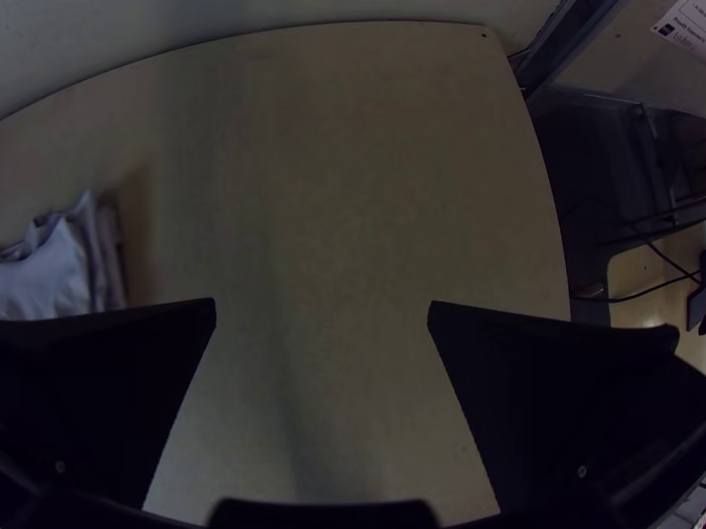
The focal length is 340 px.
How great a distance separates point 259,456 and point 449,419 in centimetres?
19.6

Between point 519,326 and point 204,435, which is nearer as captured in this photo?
point 519,326

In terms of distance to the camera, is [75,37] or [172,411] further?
[75,37]

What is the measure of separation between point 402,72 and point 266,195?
0.206m

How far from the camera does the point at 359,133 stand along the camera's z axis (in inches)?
12.74

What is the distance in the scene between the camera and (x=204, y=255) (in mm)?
303

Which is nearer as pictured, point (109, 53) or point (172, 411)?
point (172, 411)

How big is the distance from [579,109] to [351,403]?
72.18 inches

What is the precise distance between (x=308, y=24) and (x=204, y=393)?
1.450 ft

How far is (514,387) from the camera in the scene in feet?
0.224

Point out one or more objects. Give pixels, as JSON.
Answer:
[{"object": "t-shirt", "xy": [31, 284]}]

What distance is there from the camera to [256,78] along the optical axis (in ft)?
1.043

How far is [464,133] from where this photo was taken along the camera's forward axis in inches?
13.12

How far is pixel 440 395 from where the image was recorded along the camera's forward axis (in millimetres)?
316

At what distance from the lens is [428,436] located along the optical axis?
12.31 inches

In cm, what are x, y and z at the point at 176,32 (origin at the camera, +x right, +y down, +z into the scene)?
(-21.6, -28.3, 30.0)

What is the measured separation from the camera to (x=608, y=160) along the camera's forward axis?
134.9 cm

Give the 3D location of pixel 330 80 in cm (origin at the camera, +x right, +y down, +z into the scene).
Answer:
(-2.1, -19.8, 32.5)
